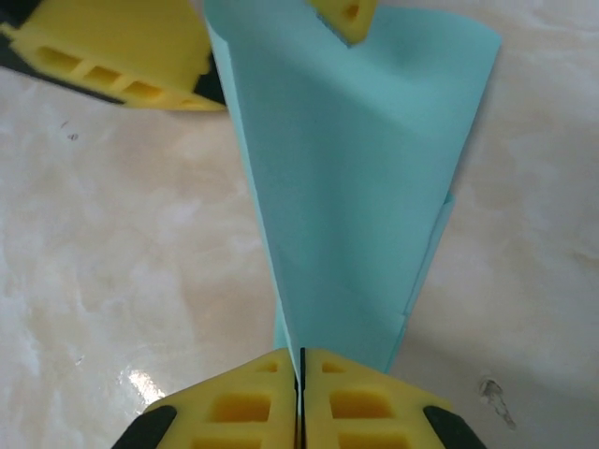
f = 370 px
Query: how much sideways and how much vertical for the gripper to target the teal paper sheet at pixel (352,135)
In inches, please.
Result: right 0.7 / up 1.8
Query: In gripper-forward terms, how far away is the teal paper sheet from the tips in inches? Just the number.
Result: 2.3
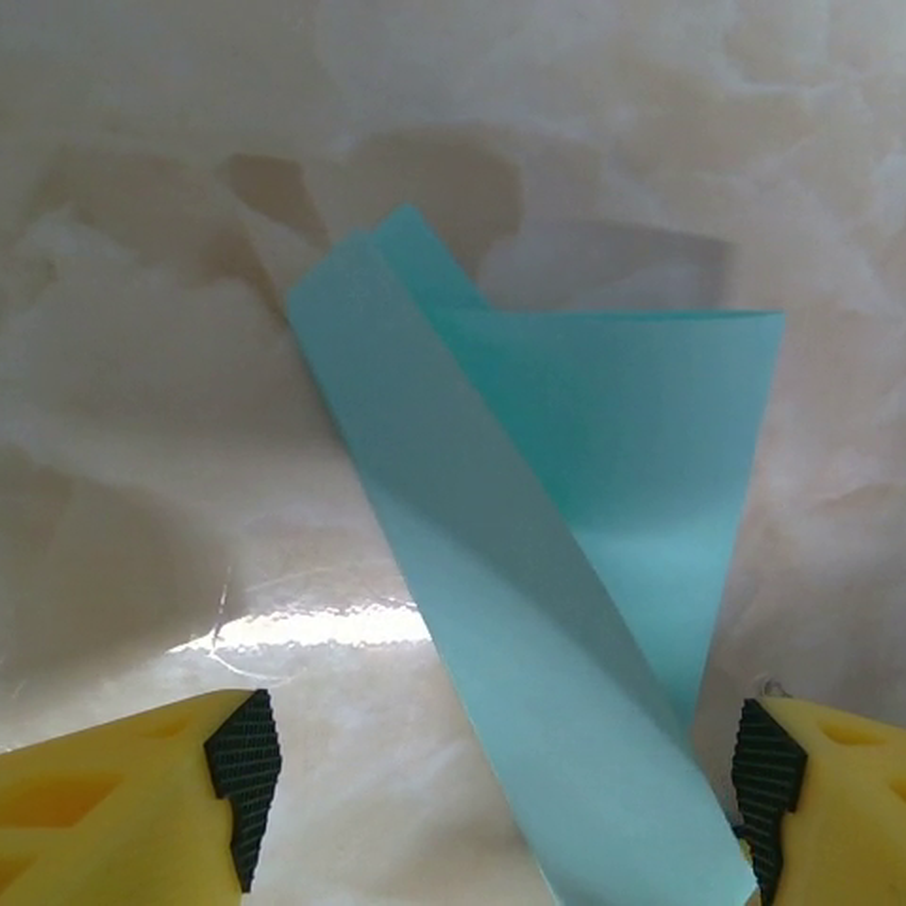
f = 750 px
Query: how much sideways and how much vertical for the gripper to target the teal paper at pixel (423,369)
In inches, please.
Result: left 0.4 / up 1.6
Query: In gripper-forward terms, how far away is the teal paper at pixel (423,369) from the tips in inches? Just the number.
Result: 0.9
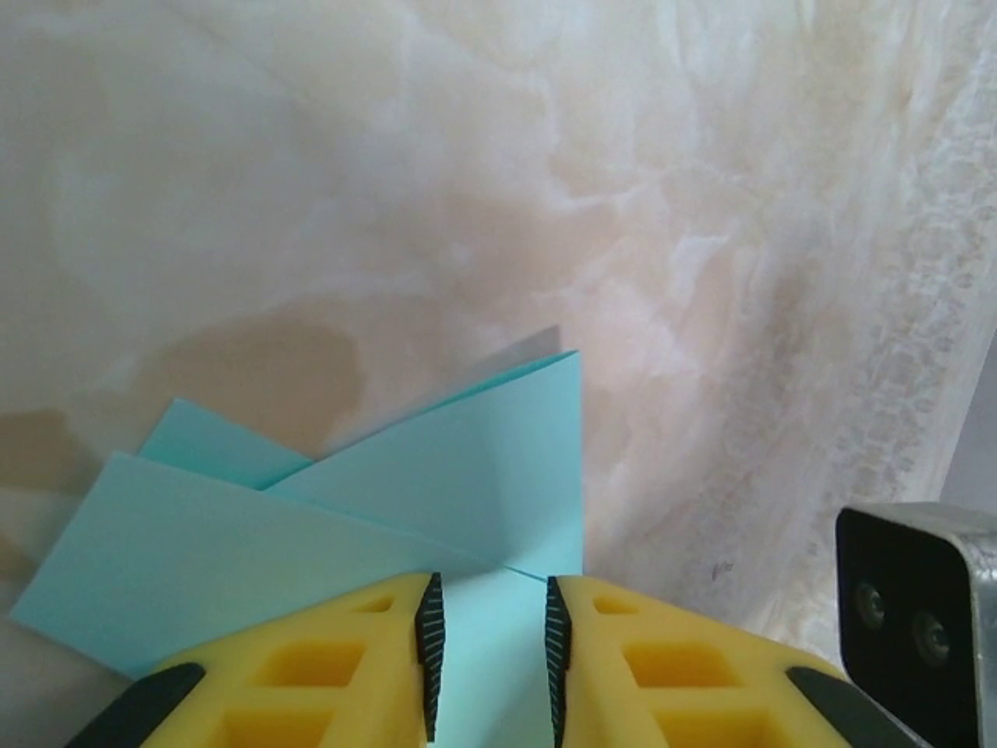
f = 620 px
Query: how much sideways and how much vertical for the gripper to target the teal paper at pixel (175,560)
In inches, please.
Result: left 1.3 / up 1.0
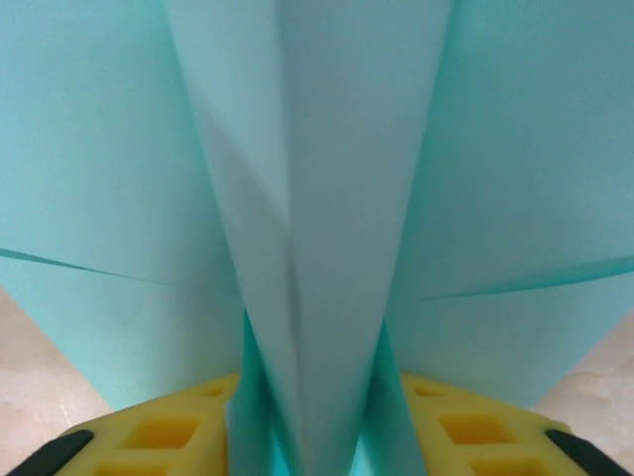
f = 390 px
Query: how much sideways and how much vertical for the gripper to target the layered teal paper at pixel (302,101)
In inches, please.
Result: left 0.1 / up 2.6
